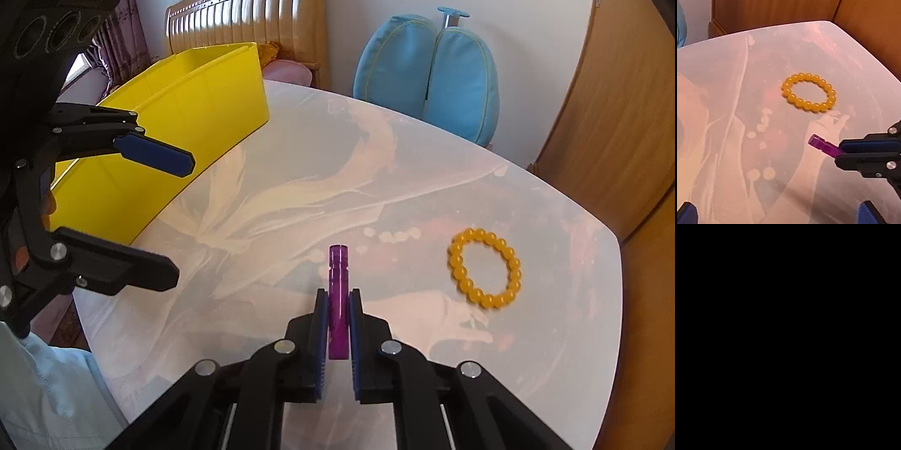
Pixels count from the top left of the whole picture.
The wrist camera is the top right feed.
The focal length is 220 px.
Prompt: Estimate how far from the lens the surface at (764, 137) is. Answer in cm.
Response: ~25.7cm.

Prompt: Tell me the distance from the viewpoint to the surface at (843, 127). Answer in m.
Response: ~0.295m.

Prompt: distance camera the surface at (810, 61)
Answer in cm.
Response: ~37.3cm.

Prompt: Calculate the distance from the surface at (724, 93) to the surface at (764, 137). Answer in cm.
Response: ~8.4cm.

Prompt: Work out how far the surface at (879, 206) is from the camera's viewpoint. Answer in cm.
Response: ~23.1cm.

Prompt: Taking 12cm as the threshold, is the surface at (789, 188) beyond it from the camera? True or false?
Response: True.

